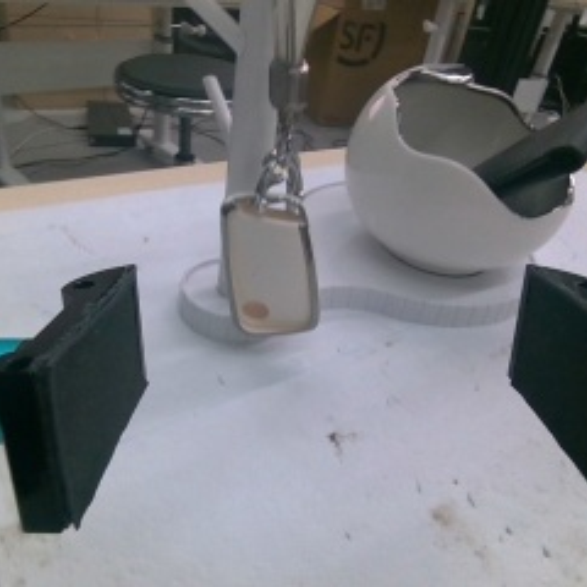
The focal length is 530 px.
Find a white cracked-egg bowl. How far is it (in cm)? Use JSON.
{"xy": [448, 184], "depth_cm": 26.5}
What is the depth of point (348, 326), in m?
0.290
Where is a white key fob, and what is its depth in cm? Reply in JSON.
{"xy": [270, 265], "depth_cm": 23.1}
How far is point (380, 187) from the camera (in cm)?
29.0
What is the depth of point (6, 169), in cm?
164.9
